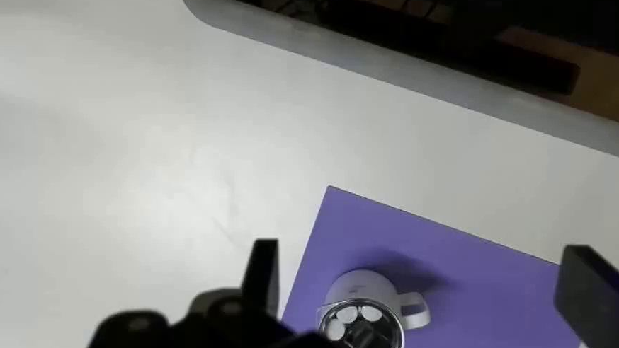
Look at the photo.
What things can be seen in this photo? A mug with white round pieces inside, a purple mat, a white table and black gripper parts are in view.
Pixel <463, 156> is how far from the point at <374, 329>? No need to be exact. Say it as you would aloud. Twenty-one centimetres.
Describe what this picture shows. A camera looks down past black gripper parts at a light-coloured mug sitting on a purple sheet on a white surface.
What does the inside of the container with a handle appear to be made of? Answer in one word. Metal
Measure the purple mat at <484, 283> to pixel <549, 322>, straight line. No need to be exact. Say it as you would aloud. Eight centimetres.
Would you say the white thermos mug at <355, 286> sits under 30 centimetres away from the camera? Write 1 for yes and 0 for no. 0
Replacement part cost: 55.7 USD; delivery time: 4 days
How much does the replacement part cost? 55.7 USD
